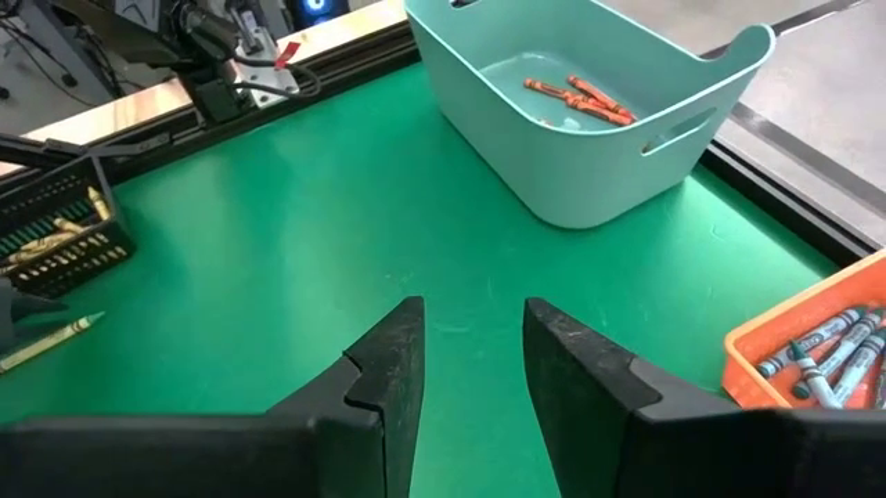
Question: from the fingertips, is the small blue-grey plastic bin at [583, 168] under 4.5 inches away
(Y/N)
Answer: N

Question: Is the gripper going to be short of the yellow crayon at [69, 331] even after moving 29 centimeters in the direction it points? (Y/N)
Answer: N

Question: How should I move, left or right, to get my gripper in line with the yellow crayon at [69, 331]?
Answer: left

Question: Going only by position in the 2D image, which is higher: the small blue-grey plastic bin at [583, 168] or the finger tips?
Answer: the small blue-grey plastic bin at [583, 168]

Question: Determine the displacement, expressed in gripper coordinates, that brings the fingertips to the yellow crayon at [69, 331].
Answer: left by 12.6 inches; down by 5.6 inches; forward by 9.0 inches

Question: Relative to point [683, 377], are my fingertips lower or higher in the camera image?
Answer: higher

